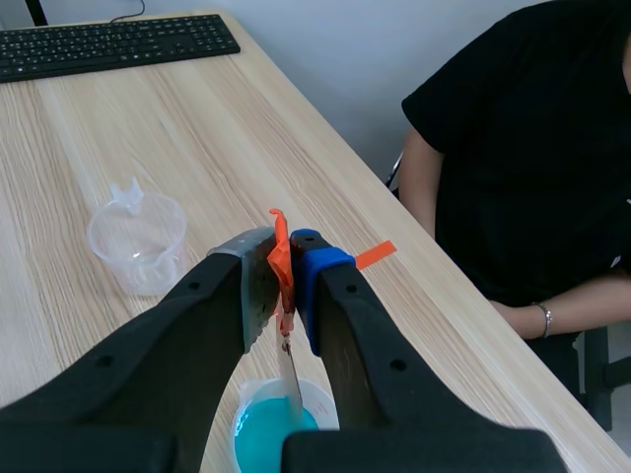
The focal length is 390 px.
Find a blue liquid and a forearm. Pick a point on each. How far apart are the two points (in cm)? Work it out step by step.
Blue liquid: pixel (266, 423), depth ≈ 36.0 cm
Forearm: pixel (421, 163), depth ≈ 74.5 cm
Offset across the image ≈ 39.9 cm
Depth offset = 74.5 − 36.0 = 38.5 cm
Straight-line distance = √(offset across the image² + depth offset²) = √(39.9² + 38.5²) = 55.4 cm
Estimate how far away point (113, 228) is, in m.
0.416
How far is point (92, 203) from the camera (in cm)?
48.9
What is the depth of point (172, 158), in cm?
55.9
